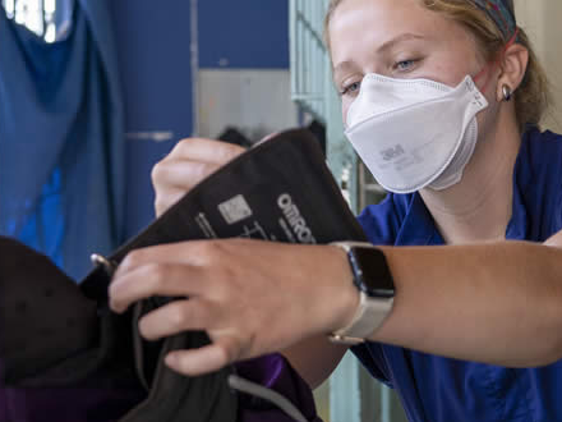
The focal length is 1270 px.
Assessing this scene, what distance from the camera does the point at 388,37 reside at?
1.68 meters

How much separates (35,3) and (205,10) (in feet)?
2.13

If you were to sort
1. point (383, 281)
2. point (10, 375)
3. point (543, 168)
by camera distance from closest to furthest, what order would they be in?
point (10, 375), point (383, 281), point (543, 168)

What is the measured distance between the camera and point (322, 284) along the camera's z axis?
3.13ft

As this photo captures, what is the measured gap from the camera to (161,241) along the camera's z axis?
3.31ft

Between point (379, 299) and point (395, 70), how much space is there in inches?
30.8

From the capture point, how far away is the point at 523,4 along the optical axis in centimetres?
346

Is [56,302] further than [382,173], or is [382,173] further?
[382,173]

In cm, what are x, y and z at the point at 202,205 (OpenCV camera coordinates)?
(-6, 0, 101)

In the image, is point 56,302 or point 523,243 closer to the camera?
point 56,302

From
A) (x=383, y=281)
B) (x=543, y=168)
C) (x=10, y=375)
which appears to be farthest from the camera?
(x=543, y=168)

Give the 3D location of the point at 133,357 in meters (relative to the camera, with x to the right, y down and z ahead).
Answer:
(-0.11, 0.11, 0.94)

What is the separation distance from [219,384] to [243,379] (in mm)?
73

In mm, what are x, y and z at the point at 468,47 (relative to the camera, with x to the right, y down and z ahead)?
(249, -218, 1714)

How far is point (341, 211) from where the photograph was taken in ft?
3.42

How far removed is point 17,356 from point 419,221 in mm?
1060

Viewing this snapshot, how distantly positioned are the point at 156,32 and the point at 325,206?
388 centimetres

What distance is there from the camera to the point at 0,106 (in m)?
4.62

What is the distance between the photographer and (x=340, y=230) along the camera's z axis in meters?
1.04

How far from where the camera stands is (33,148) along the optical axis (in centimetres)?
460

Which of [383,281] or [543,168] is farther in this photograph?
[543,168]

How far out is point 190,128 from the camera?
4.86 m

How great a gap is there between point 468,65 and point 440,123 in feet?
0.30
